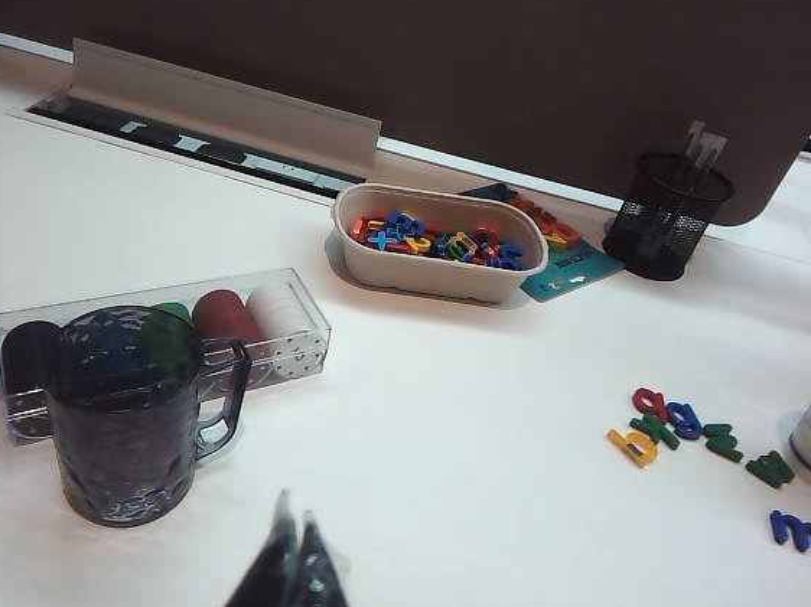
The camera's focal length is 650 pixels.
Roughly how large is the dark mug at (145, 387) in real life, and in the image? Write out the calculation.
True span ~ 11.8 cm
Edges: (112, 525), (164, 312)
Span in the image = sqrt((164 - 112)**2 + (525 - 312)**2) = 219 px
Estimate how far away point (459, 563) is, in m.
0.380
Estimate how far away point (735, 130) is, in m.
0.667
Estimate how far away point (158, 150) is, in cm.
69.7
